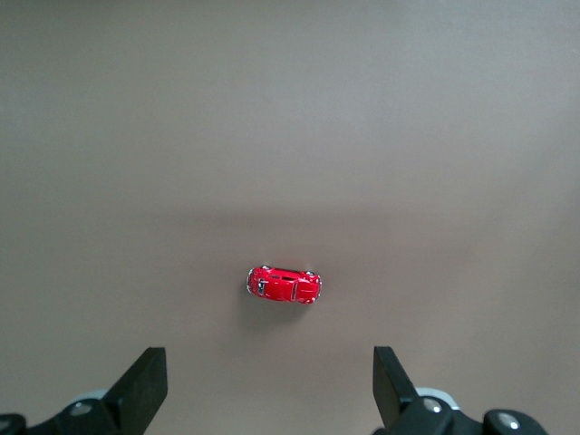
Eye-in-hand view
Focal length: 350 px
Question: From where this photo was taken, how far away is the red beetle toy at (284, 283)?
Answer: 20.1 in.

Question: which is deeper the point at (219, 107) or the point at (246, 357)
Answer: The point at (246, 357).

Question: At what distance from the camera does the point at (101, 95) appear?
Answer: 19.5 in.

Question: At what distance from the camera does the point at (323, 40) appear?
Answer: 18.8 in.

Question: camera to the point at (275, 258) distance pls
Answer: 21.3 in.

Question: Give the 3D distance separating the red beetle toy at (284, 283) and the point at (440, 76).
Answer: 14.4 in.

